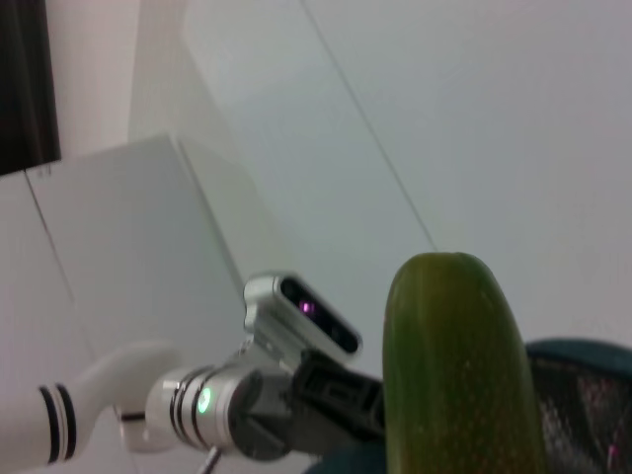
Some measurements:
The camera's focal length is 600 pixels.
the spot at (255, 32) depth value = 85 centimetres
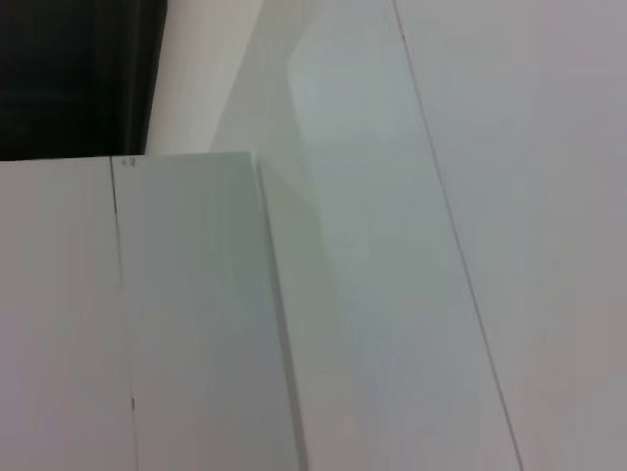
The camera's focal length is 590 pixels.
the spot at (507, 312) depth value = 61 centimetres
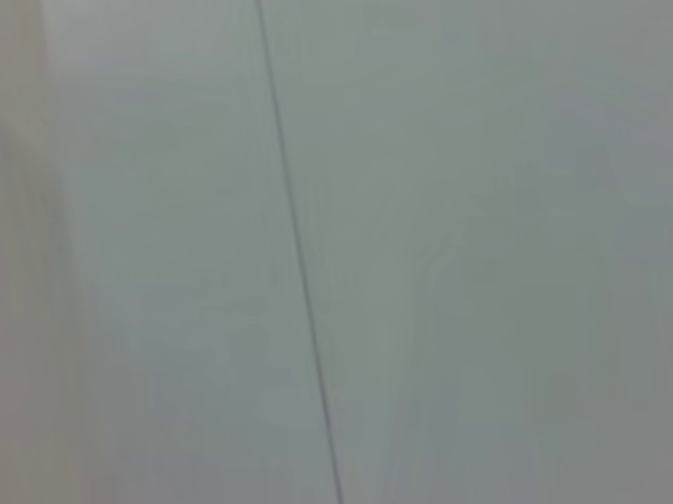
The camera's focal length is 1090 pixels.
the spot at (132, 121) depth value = 92 centimetres
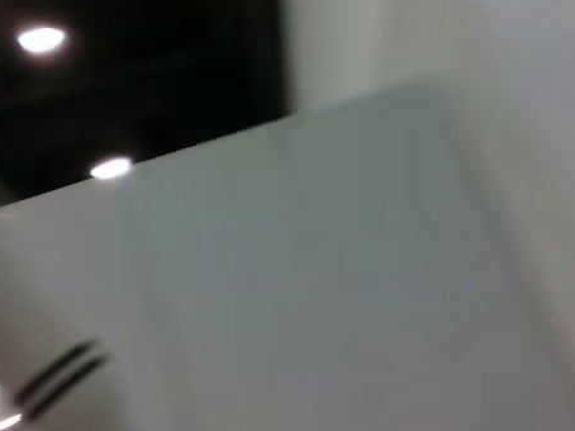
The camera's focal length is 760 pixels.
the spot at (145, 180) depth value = 150 centimetres
